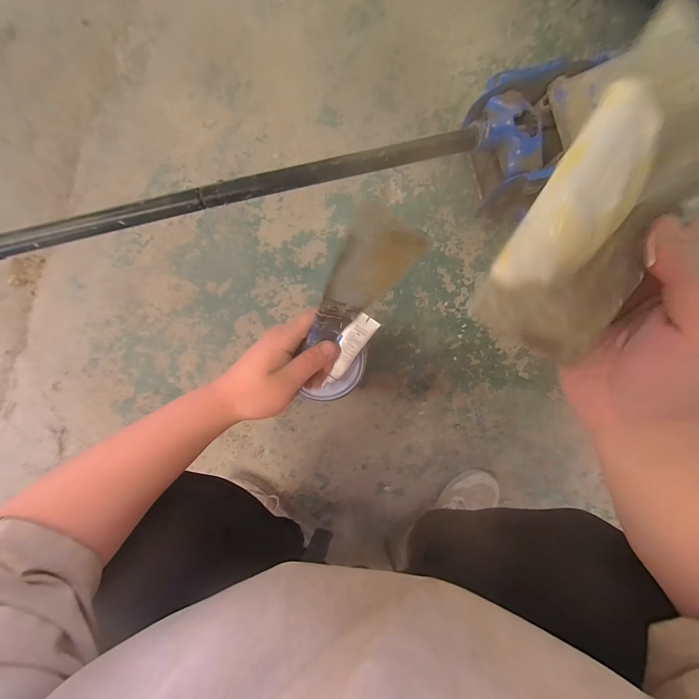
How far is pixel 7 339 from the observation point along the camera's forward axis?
2.869 ft

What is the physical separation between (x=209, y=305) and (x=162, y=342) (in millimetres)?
165

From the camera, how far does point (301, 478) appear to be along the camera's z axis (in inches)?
29.32

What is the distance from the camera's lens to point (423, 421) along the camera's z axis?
0.704 meters

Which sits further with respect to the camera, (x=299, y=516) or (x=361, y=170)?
(x=299, y=516)

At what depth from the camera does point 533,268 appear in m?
0.141

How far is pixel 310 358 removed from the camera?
26.9 cm

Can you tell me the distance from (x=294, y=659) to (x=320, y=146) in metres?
0.861

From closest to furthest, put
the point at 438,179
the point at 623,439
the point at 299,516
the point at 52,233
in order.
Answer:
the point at 623,439
the point at 52,233
the point at 438,179
the point at 299,516

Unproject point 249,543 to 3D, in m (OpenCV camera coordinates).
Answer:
(-0.151, 0.295, 0.446)

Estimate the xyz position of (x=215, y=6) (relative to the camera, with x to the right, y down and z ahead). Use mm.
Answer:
(-322, -822, 706)

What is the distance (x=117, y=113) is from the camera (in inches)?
27.88

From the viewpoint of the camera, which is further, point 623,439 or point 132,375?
point 132,375

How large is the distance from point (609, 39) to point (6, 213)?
1541mm

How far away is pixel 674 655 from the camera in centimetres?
20.5

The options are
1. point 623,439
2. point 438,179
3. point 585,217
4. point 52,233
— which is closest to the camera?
point 585,217

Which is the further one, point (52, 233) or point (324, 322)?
point (52, 233)

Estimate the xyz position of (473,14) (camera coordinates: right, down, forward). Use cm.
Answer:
(27.8, -75.1, 65.9)

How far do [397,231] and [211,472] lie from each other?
753 millimetres

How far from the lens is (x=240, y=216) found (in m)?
0.714

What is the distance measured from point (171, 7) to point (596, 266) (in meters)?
1.157

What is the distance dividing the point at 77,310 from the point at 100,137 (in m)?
0.432

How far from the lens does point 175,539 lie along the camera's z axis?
32.9 cm
